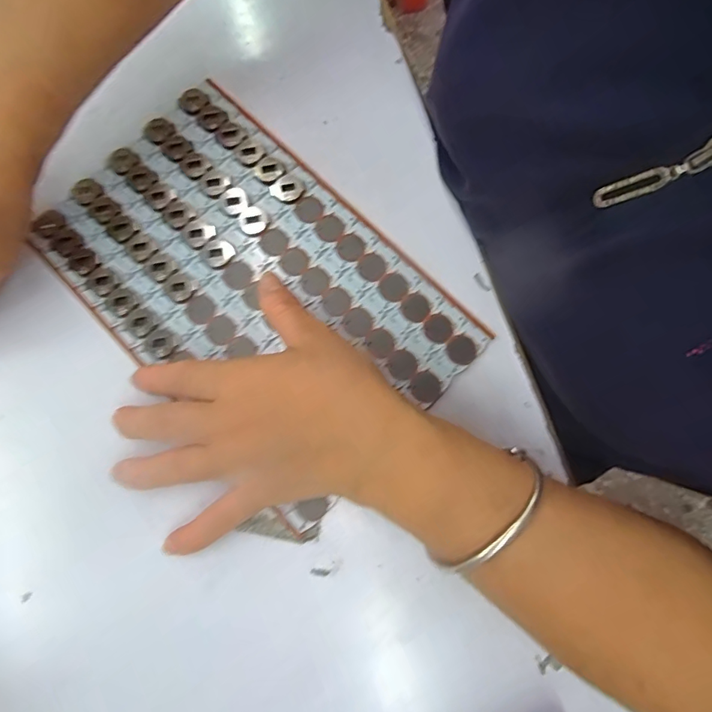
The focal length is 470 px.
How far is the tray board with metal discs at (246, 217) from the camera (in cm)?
28.2
